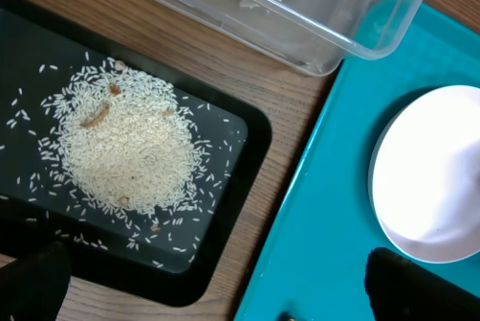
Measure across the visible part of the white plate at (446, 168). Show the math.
Actual span ≈ 19.1 cm
Edges: (446, 87), (446, 262)
Span in the image = 262 - 87 = 175 px
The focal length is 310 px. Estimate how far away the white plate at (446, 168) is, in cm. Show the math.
Distance = focal length × actual span / span in the image = 310 × 19.1 / 175 = 33.8 cm
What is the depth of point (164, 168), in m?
0.283
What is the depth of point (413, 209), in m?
0.333
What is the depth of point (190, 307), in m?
0.312
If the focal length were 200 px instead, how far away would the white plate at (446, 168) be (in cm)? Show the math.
Distance = focal length × actual span / span in the image = 200 × 19.1 / 175 = 21.8 cm
